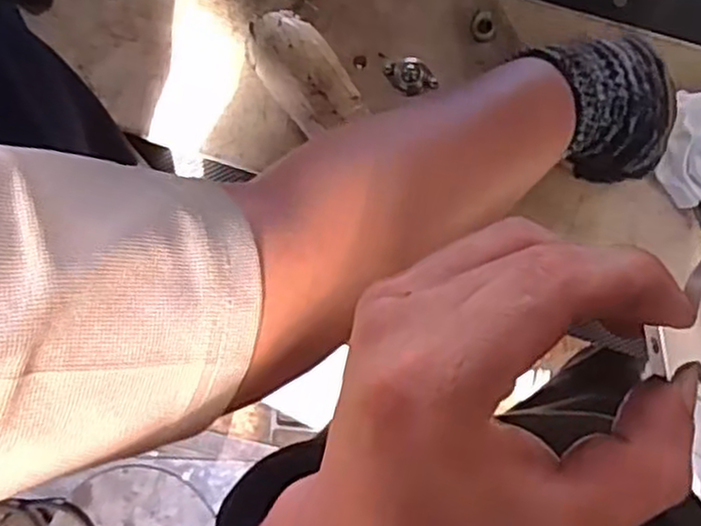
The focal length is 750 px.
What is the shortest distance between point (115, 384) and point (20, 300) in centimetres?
4.6

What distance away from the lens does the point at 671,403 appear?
19.1 cm

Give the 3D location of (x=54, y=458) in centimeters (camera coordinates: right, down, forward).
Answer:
(-9.3, 6.0, 24.8)

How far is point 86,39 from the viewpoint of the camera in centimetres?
63.6

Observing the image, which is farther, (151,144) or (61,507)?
(61,507)

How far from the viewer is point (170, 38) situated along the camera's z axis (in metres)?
0.63

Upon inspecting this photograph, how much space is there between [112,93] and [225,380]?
0.43m

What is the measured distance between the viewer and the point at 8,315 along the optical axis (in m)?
0.21

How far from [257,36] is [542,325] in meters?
0.48

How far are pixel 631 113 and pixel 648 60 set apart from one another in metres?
0.05

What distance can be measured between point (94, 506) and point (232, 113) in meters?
1.18

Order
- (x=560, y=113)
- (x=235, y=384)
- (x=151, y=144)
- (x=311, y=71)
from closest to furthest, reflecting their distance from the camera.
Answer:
(x=235, y=384), (x=560, y=113), (x=311, y=71), (x=151, y=144)

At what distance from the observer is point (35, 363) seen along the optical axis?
0.22m

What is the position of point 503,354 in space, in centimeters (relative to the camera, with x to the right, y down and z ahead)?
(3.5, 2.0, 17.5)

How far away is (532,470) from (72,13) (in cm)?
59.4

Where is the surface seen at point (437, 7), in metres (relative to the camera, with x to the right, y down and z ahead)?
(0.074, -0.217, 0.606)

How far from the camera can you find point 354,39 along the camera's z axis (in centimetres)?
61.0

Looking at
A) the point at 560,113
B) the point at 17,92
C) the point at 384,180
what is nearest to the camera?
the point at 384,180

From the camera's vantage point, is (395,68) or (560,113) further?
(395,68)

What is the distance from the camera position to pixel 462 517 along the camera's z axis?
192mm

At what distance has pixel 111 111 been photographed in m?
0.62

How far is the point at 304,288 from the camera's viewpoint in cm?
28.8
